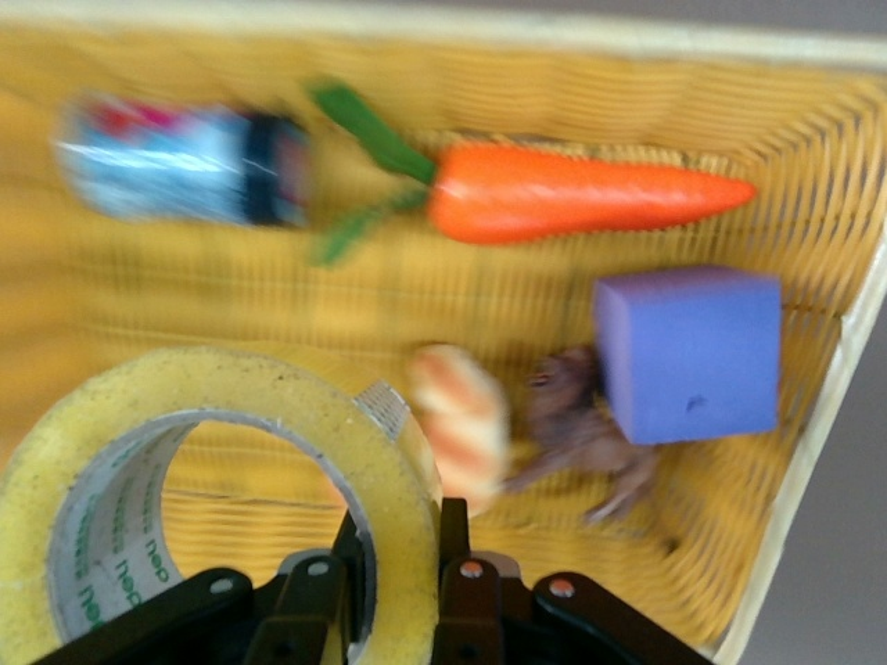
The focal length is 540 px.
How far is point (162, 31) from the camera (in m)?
0.173
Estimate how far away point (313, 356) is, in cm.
14.2
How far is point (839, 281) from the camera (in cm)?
21.0
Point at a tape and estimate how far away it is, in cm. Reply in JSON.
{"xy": [209, 485], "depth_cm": 32.0}
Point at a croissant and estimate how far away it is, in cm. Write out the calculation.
Position in the image: (458, 423)
Opposite edges: (440, 344), (493, 500)
Size in the image = √((493 − 440)² + (500 − 344)²) = 165 px
Physical size ≈ 8.4 cm
Depth = focal length × physical size / size in the image = 540 × 8.4 / 165 = 27.5 cm
